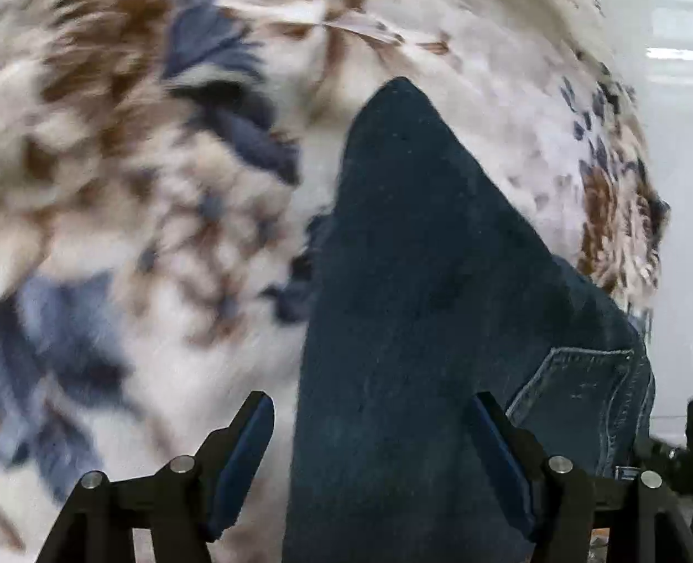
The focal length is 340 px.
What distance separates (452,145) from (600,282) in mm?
197

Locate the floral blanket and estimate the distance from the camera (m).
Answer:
(107, 195), 0.106 m

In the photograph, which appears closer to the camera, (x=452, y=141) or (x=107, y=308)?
(x=107, y=308)

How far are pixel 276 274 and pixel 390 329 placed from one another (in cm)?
5.3

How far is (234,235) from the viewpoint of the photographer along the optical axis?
0.126m

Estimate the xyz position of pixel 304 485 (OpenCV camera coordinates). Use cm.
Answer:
(-2.0, 8.9, 13.0)

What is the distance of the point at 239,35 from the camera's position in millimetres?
122

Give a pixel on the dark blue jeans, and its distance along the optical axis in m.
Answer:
[422,350], 0.147 m

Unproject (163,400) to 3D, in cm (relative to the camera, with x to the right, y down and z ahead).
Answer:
(-7.1, 4.4, 11.3)

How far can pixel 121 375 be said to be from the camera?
10.8cm

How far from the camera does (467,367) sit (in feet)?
0.500

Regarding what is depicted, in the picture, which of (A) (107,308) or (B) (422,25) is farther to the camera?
(B) (422,25)

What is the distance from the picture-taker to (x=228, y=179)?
12.4cm

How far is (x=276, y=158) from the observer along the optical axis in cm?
13.2

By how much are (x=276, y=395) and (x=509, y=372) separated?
0.118m

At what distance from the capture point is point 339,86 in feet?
0.465

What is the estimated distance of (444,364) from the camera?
0.149 metres

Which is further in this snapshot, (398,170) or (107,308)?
(398,170)

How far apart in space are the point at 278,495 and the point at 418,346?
0.307 feet
